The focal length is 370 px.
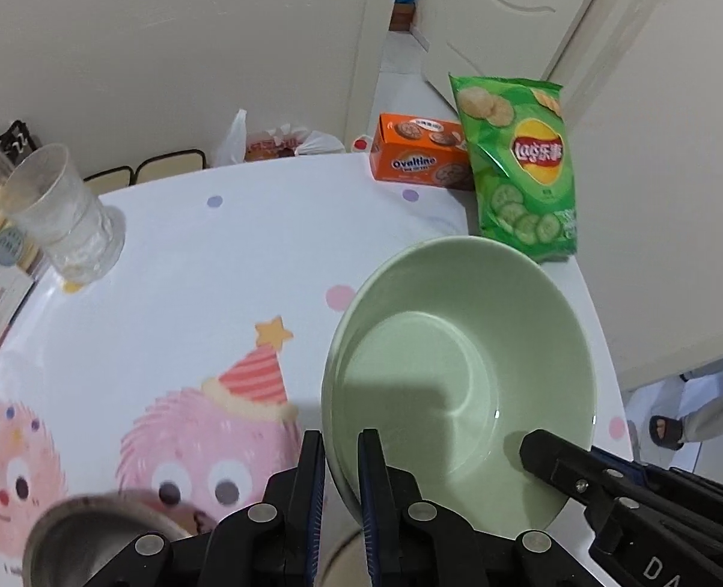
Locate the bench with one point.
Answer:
(197, 260)

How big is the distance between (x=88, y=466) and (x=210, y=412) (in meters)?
0.12

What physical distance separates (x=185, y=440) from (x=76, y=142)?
992mm

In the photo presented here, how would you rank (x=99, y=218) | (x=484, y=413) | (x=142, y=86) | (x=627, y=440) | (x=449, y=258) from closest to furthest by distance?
1. (x=449, y=258)
2. (x=484, y=413)
3. (x=99, y=218)
4. (x=627, y=440)
5. (x=142, y=86)

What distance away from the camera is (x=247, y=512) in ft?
0.23

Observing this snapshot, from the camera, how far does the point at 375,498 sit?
7.8 centimetres

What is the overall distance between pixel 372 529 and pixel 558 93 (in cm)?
40.5

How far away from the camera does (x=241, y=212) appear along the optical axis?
333mm

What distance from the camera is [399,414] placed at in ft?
0.52

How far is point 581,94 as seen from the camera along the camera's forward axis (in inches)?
37.58

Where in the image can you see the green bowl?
[461,369]

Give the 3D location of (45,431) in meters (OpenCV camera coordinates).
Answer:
(-0.273, 0.107, 0.216)

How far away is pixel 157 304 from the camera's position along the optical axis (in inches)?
11.14

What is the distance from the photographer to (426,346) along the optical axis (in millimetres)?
171

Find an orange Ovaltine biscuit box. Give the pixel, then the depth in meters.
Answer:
(418, 155), 0.338 meters

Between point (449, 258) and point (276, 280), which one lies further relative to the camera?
point (276, 280)

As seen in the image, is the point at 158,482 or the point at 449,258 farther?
the point at 158,482

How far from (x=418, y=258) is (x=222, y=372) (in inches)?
7.76

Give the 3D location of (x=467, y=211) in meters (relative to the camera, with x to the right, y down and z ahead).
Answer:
(0.111, -0.088, 0.373)

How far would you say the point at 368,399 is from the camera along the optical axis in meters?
0.16
